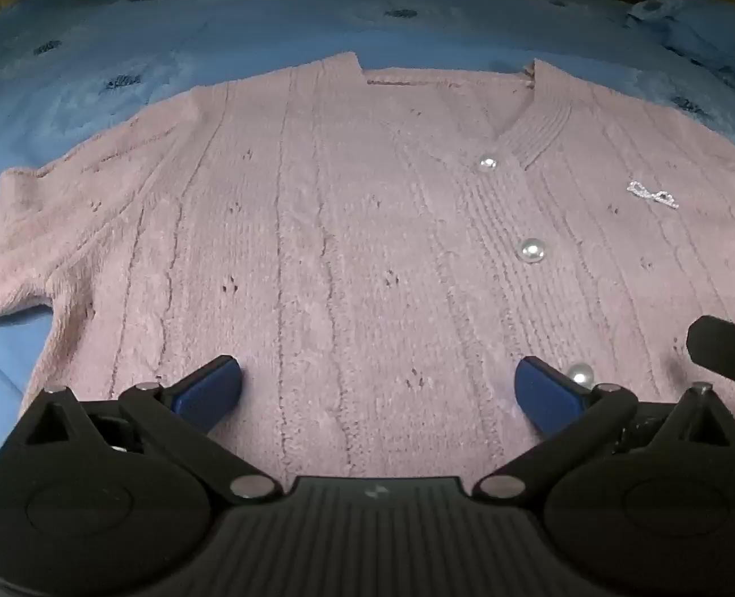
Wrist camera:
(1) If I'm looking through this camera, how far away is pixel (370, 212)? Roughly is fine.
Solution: Approximately 20 centimetres.
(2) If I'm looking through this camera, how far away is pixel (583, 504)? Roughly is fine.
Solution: Approximately 5 centimetres.
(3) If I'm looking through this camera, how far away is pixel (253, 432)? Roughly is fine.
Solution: Approximately 14 centimetres.
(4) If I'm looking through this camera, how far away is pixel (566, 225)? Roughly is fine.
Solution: Approximately 20 centimetres.
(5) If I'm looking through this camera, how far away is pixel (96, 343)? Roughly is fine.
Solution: Approximately 16 centimetres.
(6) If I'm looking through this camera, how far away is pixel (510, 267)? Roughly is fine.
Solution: Approximately 18 centimetres.
